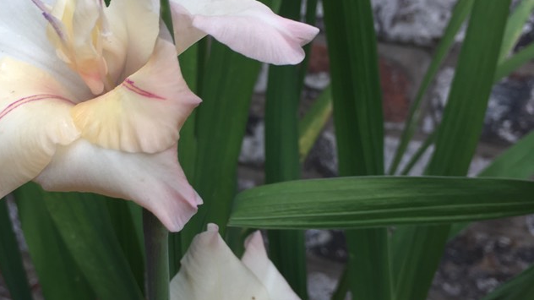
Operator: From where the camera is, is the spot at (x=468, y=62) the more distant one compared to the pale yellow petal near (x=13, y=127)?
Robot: yes
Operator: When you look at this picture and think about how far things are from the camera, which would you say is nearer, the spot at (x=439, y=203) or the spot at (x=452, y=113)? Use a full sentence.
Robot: From the camera's viewpoint, the closer of the spot at (x=439, y=203) and the spot at (x=452, y=113) is the spot at (x=439, y=203).
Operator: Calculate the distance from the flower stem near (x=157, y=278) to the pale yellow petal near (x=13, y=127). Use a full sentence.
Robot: A string stretched from the flower stem near (x=157, y=278) to the pale yellow petal near (x=13, y=127) would measure 3.0 inches.
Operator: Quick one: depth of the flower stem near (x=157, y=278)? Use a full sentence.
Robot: The camera is separated from the flower stem near (x=157, y=278) by 14.6 inches.
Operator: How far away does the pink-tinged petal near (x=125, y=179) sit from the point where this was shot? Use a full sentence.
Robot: The distance from the camera to the pink-tinged petal near (x=125, y=179) is 13.1 inches.
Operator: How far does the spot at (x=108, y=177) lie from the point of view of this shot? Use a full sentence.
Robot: The z-distance from the camera to the spot at (x=108, y=177) is 13.2 inches.
